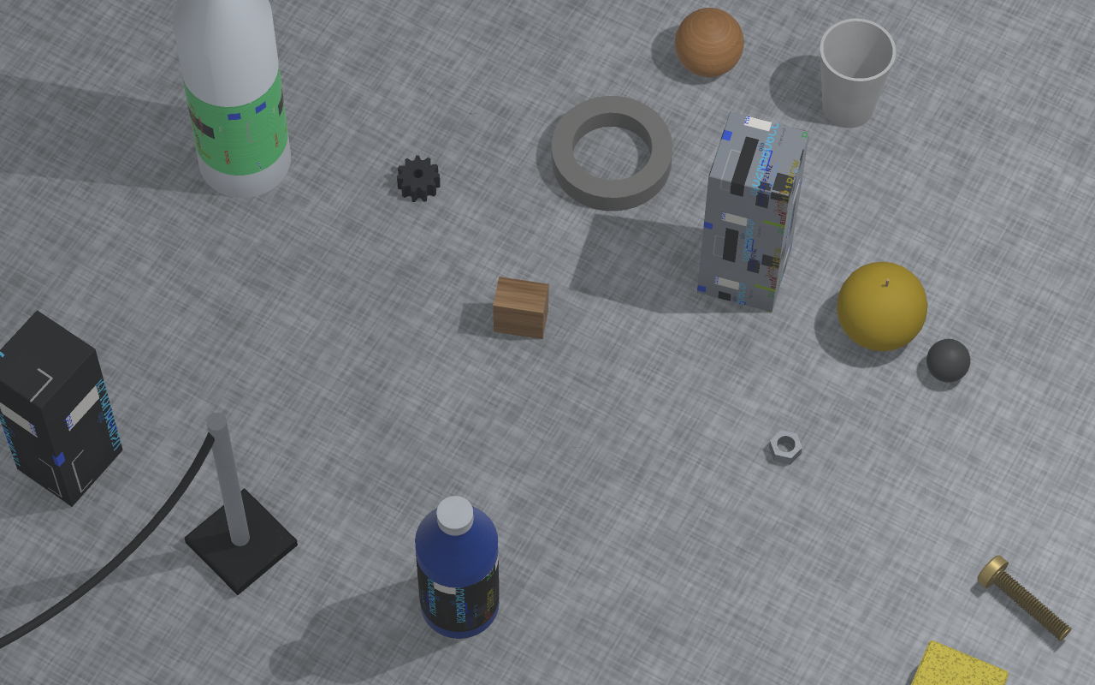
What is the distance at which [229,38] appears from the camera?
2524 millimetres

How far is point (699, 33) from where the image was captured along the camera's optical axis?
2.753 m

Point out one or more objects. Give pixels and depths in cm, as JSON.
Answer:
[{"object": "ball", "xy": [948, 360], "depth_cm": 261.2}, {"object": "box", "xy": [751, 211], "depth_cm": 253.8}]

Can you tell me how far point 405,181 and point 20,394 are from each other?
47.4 centimetres

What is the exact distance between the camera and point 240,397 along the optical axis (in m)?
2.632

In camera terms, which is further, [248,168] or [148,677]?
[248,168]

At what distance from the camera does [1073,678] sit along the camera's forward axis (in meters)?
2.503

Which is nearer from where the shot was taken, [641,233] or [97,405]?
[97,405]

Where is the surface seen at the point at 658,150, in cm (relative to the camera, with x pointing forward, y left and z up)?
(273.5, -10.5, 18.2)

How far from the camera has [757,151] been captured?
99.32 inches

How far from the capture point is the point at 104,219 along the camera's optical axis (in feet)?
8.934

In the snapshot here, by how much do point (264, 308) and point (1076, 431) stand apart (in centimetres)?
75.2

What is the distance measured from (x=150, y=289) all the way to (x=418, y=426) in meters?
0.290

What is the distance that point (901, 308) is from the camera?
260.0cm

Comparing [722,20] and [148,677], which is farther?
[722,20]

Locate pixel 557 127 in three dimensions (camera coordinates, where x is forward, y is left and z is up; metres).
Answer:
(2.747, -0.009, 0.205)

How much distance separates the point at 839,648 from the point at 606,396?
1.047 ft

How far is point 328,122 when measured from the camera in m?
2.778
